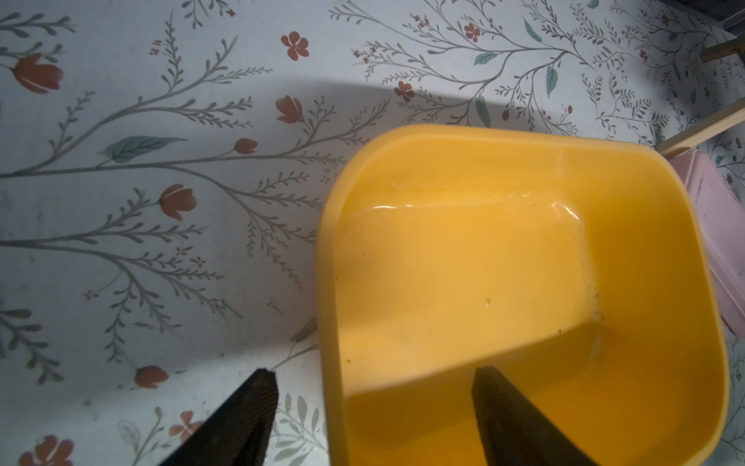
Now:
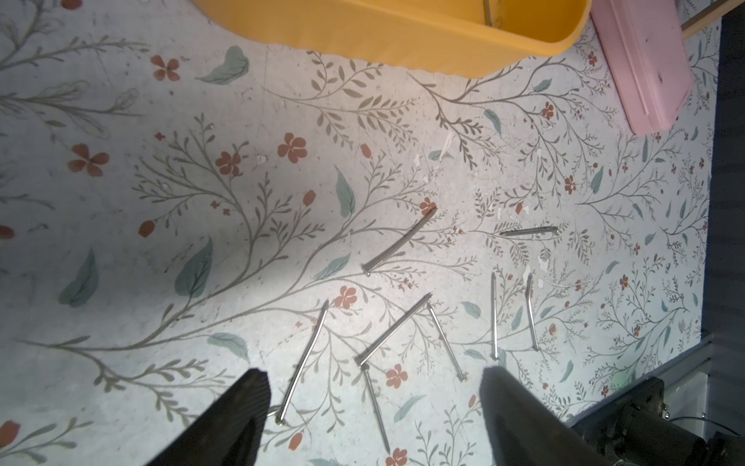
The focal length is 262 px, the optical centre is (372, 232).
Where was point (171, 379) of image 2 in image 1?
out of view
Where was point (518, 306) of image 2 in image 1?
out of view
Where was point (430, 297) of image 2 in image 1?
out of view
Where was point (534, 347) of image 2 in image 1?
out of view
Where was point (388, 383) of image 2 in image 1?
out of view
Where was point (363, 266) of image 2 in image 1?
out of view
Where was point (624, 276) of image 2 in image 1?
out of view
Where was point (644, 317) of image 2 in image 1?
out of view
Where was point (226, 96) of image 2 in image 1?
out of view
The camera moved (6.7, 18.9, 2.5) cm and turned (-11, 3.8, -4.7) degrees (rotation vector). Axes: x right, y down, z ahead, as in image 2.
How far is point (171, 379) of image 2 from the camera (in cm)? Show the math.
Match in image 1: out of view, so can't triangulate
Depth ≈ 13.9 cm
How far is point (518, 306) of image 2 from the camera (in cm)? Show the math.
Match in image 1: out of view, so can't triangulate
Depth ≈ 24.7 cm
